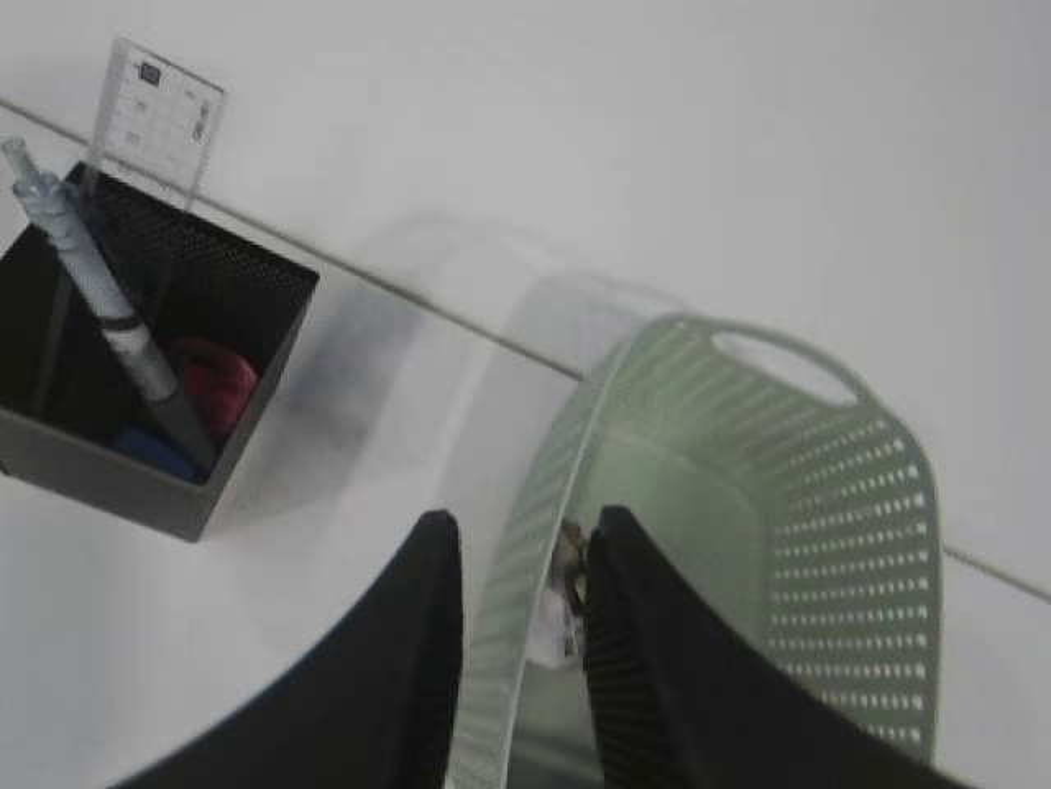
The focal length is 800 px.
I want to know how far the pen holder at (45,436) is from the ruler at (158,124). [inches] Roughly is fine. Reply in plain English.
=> The pen holder at (45,436) and the ruler at (158,124) are 3 in apart.
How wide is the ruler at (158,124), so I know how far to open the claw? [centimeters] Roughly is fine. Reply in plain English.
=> Side to side, the width of the ruler at (158,124) is about 3 cm.
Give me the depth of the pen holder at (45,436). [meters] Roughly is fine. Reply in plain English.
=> The pen holder at (45,436) has a depth from the camera of 0.21 m.
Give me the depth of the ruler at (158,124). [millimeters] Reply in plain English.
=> In this image, the depth of the ruler at (158,124) is roughly 214 mm.
